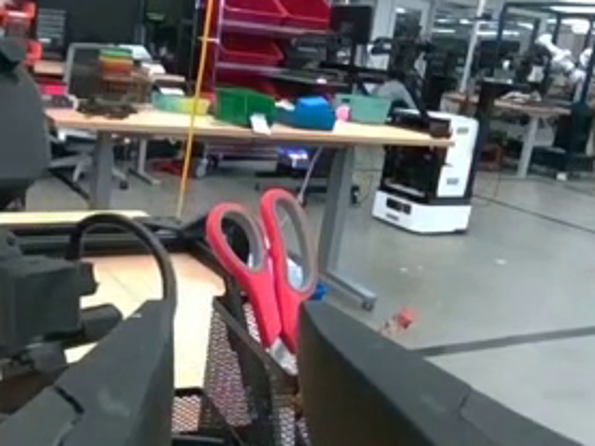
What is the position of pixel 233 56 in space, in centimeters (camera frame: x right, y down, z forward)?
(-46.2, -116.2, 480.2)

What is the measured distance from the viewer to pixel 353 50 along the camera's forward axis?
16.355 feet

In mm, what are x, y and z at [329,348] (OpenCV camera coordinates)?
(4, 16, 89)

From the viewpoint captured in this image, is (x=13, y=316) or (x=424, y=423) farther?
(x=13, y=316)

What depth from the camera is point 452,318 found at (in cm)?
328.8

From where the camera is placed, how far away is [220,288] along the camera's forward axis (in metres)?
0.723

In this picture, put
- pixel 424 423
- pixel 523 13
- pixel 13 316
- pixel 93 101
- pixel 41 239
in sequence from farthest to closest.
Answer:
1. pixel 523 13
2. pixel 93 101
3. pixel 41 239
4. pixel 13 316
5. pixel 424 423

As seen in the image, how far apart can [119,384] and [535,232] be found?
5291mm

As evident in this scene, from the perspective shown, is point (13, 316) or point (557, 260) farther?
point (557, 260)

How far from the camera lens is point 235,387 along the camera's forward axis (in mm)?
412

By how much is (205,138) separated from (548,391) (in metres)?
1.557

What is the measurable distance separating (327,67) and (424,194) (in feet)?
3.632

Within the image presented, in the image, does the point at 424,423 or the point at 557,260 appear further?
the point at 557,260

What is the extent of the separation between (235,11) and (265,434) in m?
4.776

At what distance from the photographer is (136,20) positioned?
15.981ft

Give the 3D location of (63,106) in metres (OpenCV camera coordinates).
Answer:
(-0.933, -0.468, 2.635)

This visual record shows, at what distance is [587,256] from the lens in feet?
15.575

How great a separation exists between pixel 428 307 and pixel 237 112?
1.338 metres

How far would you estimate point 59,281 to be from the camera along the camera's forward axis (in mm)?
315

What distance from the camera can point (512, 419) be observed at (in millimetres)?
70

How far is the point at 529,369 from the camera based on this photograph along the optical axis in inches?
113.89

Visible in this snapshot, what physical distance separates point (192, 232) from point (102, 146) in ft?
6.856

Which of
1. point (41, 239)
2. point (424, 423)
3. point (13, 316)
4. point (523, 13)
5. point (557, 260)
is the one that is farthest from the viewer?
point (523, 13)
